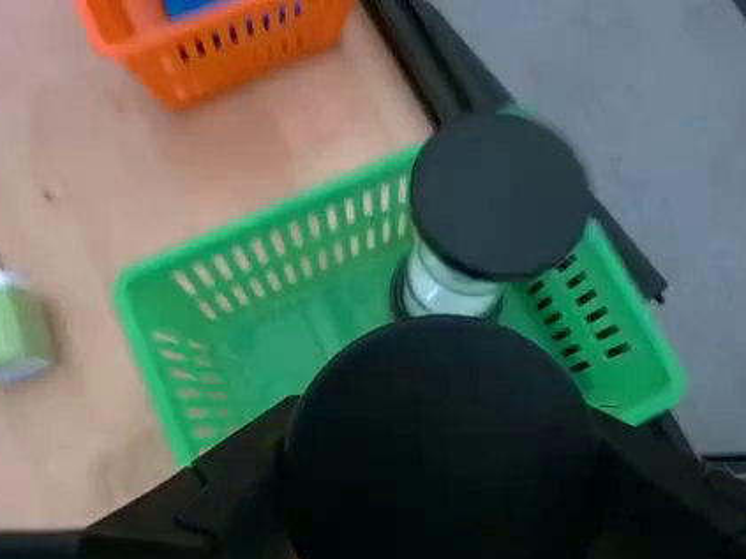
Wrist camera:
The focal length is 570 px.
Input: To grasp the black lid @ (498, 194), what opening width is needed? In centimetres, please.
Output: about 4.5 cm
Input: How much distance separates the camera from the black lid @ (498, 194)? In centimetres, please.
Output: about 13.9 cm
